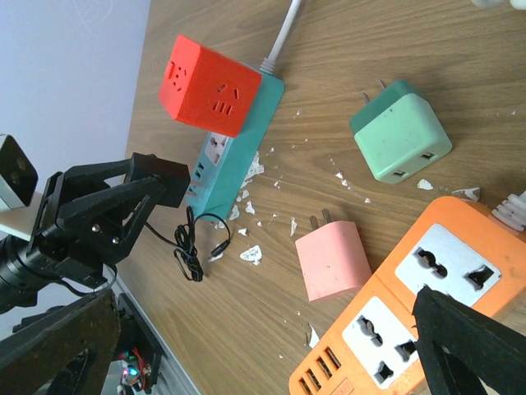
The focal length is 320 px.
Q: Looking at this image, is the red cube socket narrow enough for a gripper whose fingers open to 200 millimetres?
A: yes
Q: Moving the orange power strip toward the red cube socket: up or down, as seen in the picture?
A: up
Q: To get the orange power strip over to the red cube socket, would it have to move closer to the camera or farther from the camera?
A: farther
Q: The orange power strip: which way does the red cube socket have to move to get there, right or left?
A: right
